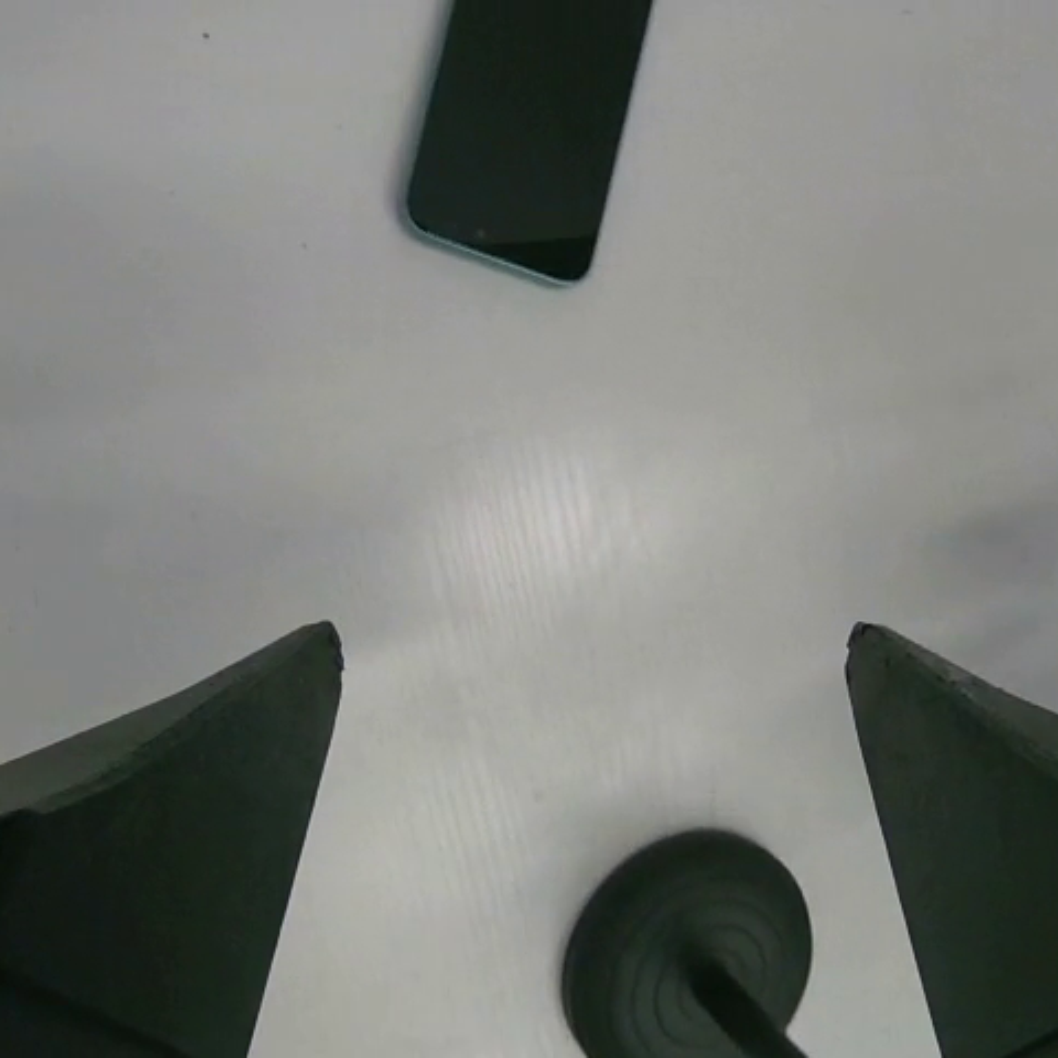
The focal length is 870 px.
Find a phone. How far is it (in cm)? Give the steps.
Location: (536, 76)
Endpoints: (431, 101), (617, 145)
Size in the image = √((617 − 431)² + (145 − 101)²) = 191 px
Actual size ≈ 6.8 cm
Distance from the camera = focal length × actual size / size in the image = 870 × 6.8 / 191 = 31.0 cm
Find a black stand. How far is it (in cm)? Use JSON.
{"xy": [688, 959], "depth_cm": 34.4}
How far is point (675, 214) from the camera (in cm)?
33.5
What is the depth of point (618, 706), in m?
0.345
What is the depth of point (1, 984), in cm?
6.7
